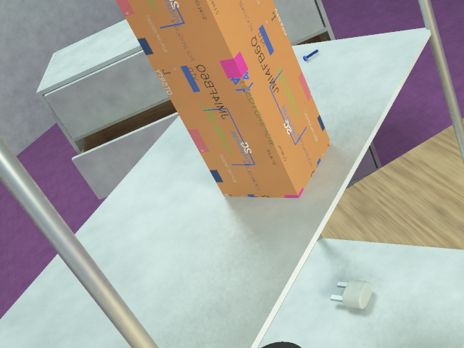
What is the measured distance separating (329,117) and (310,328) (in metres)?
0.338

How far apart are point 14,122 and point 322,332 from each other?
3.318m

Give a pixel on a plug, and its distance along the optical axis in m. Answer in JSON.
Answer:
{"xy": [354, 293], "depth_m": 0.773}

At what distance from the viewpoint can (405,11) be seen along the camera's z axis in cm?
313.0

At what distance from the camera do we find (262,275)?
0.429m

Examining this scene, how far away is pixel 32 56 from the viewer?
3.778 meters

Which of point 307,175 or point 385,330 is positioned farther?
point 385,330

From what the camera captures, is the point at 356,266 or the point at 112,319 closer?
the point at 112,319

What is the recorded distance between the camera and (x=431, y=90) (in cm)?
249.7

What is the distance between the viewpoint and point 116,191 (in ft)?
1.992

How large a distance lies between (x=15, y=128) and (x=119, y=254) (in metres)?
3.460

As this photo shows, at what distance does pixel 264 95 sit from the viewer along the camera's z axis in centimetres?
44.3

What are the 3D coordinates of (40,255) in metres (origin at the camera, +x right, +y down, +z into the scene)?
(-0.832, 0.354, 2.749)

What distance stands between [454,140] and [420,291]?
11.99 inches

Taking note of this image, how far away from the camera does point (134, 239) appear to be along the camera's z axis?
0.529m

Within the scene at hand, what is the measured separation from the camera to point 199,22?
408 millimetres

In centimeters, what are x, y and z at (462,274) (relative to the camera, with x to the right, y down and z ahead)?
(27.5, 12.0, 75.7)

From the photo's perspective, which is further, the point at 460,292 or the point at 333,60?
the point at 460,292
